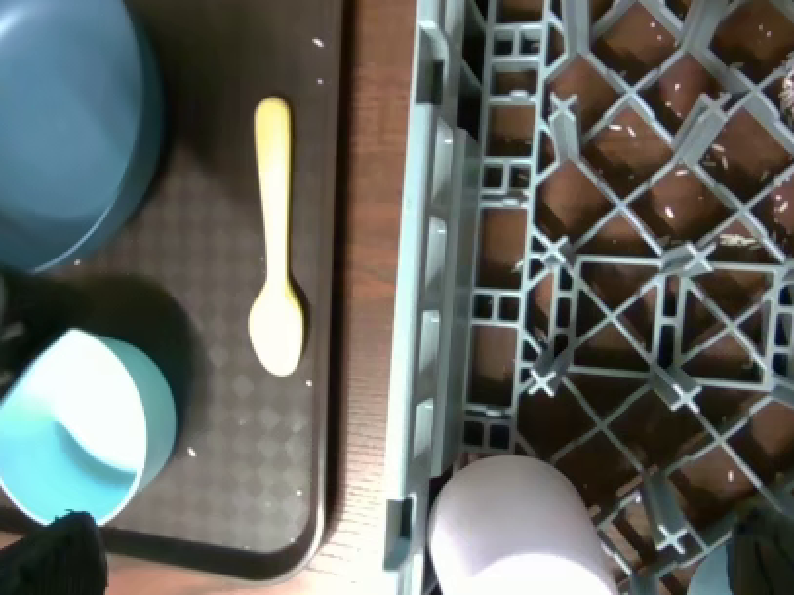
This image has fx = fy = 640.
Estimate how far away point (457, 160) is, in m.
0.287
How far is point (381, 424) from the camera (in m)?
0.362
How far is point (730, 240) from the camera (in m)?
0.300
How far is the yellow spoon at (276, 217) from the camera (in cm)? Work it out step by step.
True span ≈ 15.9 cm
Opposite edges: (276, 98), (276, 373)
Apparent span = 373 − 98 = 275 px
Depth = focal length × true span ÷ apparent span = 640 × 15.9 ÷ 275 = 37.0 cm
